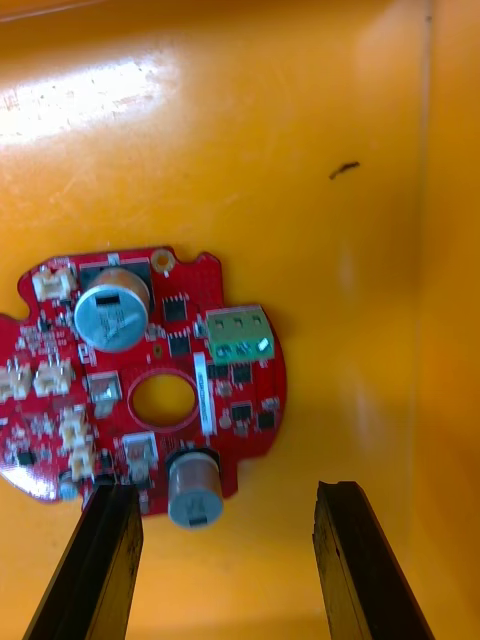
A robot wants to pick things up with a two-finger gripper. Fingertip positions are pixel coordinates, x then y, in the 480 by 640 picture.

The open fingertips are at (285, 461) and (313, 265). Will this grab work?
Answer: No

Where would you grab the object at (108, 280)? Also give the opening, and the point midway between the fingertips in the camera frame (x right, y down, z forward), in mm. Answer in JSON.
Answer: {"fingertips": [[36, 276], [189, 326]], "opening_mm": 40, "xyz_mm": [-29, -2, 101]}

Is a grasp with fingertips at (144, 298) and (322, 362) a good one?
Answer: No

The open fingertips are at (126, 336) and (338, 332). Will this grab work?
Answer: No

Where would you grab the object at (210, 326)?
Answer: [[185, 343], [286, 331]]

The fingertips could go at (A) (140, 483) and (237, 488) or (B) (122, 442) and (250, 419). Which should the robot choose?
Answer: A

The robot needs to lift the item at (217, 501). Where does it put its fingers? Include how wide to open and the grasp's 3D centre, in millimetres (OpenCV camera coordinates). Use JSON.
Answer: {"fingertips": [[129, 487], [251, 469]], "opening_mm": 38, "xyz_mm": [-12, 52, 122]}

